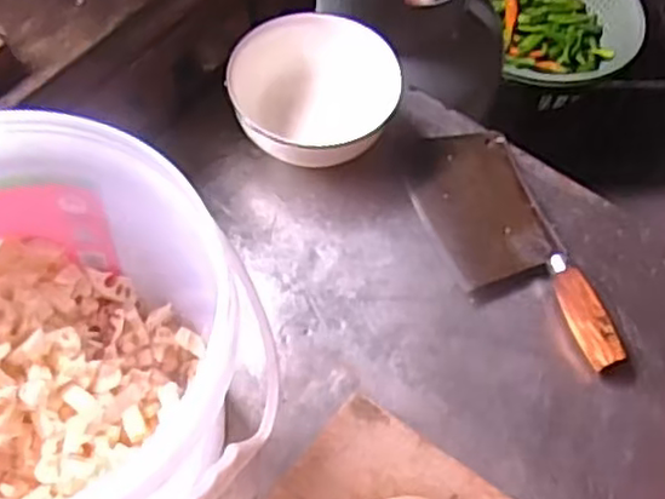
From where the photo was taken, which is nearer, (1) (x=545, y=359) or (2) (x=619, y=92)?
(1) (x=545, y=359)

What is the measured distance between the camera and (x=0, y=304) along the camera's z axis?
521mm

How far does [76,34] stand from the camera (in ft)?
2.048

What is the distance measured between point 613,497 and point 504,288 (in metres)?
0.186

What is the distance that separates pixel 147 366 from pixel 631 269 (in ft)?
1.349

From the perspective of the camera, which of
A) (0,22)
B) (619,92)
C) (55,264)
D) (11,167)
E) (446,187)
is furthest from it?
(619,92)

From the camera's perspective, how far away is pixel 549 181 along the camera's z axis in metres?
0.728

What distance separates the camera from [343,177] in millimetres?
724

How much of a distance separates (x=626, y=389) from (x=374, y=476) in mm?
219

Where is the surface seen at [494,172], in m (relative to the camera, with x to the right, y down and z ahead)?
(0.147, -0.069, 0.722)

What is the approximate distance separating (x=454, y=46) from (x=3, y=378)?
25.55 inches

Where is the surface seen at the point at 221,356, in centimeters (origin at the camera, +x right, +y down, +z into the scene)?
(-5.6, 5.4, 40.3)

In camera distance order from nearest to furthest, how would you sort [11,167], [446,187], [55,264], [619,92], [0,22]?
[11,167], [55,264], [0,22], [446,187], [619,92]

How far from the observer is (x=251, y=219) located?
698mm

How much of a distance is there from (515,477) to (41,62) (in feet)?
1.548

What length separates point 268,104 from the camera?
2.367 ft

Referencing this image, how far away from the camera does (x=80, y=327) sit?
56.5 centimetres

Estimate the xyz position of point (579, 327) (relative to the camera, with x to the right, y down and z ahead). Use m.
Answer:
(0.196, 0.062, 0.631)

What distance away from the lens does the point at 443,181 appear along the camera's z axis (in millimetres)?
714

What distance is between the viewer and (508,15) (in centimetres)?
139.5

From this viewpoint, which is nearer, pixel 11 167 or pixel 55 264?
pixel 11 167

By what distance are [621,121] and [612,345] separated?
0.856 metres

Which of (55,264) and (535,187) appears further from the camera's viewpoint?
(535,187)
